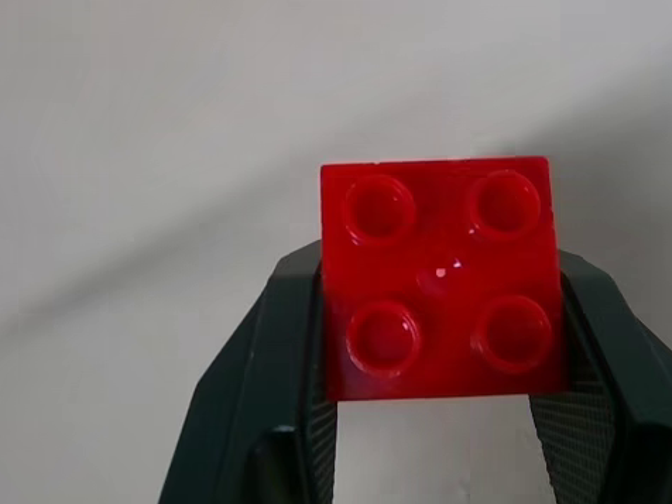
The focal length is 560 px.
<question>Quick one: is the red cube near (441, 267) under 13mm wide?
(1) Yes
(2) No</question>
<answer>2</answer>
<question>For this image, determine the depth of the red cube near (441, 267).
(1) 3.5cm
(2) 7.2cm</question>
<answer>2</answer>
